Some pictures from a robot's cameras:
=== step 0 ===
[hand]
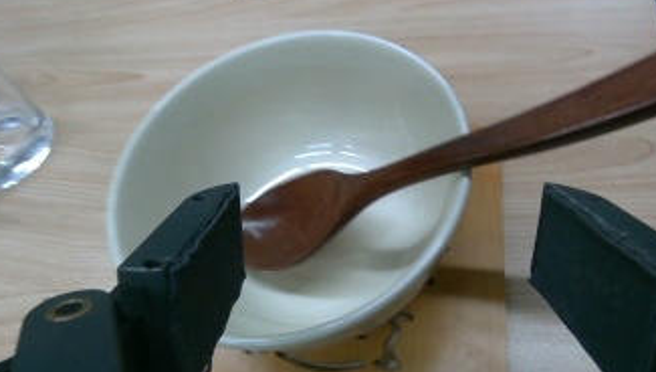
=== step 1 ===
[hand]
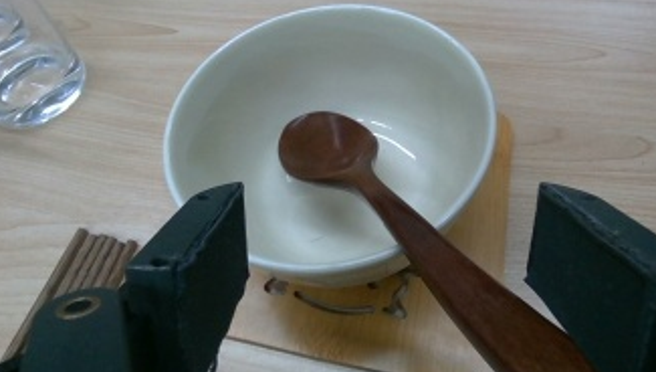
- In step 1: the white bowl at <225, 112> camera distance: 0.190 meters
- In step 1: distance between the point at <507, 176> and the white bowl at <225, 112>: 0.136 meters
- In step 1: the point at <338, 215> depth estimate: 0.206 meters
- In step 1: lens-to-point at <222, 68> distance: 0.186 meters
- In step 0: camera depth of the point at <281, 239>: 0.170 meters
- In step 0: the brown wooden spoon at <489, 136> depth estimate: 0.120 meters
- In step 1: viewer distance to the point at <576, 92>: 0.231 meters
